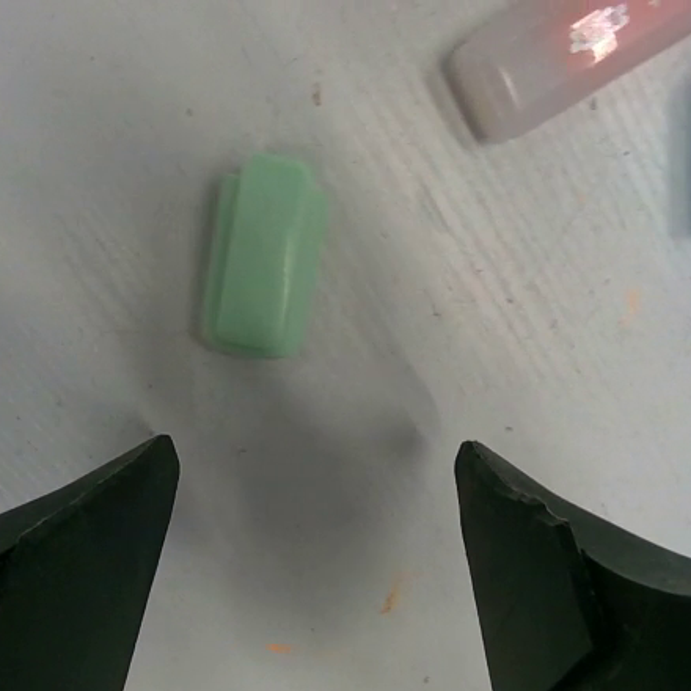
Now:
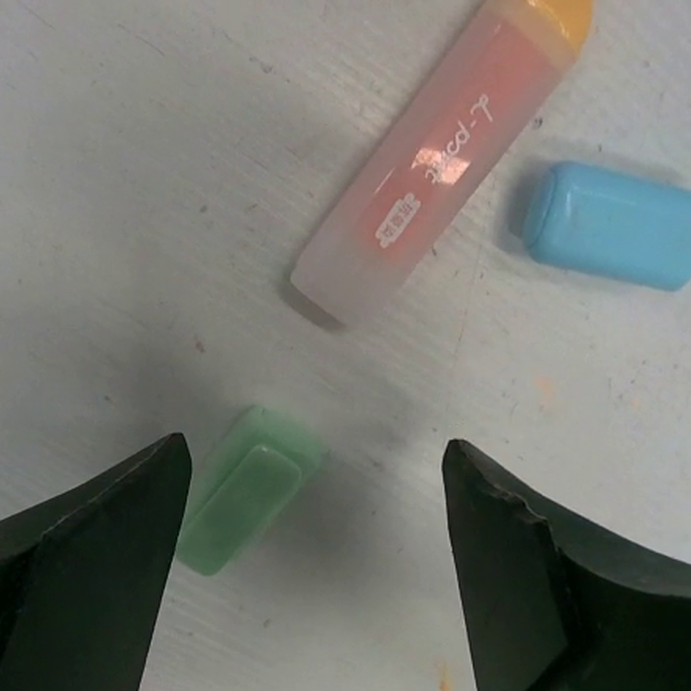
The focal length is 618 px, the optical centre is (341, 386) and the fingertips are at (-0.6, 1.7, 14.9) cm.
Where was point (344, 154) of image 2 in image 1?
out of view
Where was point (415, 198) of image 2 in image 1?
[626, 12]
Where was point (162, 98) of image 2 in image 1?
out of view
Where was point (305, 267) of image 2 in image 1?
[482, 43]
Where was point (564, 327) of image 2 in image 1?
[677, 246]
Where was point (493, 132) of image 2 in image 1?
out of view
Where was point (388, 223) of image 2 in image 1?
[584, 30]
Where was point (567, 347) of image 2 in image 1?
[671, 269]
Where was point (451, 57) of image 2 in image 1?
out of view
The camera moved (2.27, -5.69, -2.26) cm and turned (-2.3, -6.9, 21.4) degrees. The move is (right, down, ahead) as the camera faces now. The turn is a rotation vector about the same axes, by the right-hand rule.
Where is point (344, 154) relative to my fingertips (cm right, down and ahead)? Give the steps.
Match in image 1: out of view, so can't triangulate
Depth ≈ 14.6 cm
Right of the camera = (x - centre x) × depth / focal length = (344 - 341) × 14.6 / 618 = 0.1 cm
Down from the camera = (y - centre y) × depth / focal length = (154 - 386) × 14.6 / 618 = -5.5 cm
From the fingertips = (right, down, depth) - fingertips = (0.1, -5.5, 14.6) - (-0.6, 1.7, 14.9) = (0.7, -7.2, -0.3) cm
Between the fingers? no
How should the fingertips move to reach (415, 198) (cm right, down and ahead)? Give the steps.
Match in image 1: (626, 12)
Lens distortion: small
Without the rotation = (626, 12) rotated by (2.3, 6.9, -21.4) degrees = (551, -143)
Shift in y = -143 - 198 = -341 px
Pixels from centre = -143 - 386 = -529 px
Depth = (focal length × move down - pixels from centre × move ahead) / shift = (618 × (-5.69) - (-529) × (-2.26)) / (-341) = (-3516.42 - 1195.54) / (-341) = -4711.96 / (-341) = 13.8 cm
Right of the camera = (x - centre x) × depth / focal length = (415 - 341) × 13.8 / 618 = 1.7 cm
Down from the camera = (y - centre y) × depth / focal length = (198 - 386) × 13.8 / 618 = -4.2 cm
From the fingertips = (right, down, depth) - fingertips = (1.7, -4.2, 13.8) - (-0.6, 1.7, 14.9) = (2.3, -5.9, -1.1) cm
Between the fingers? no
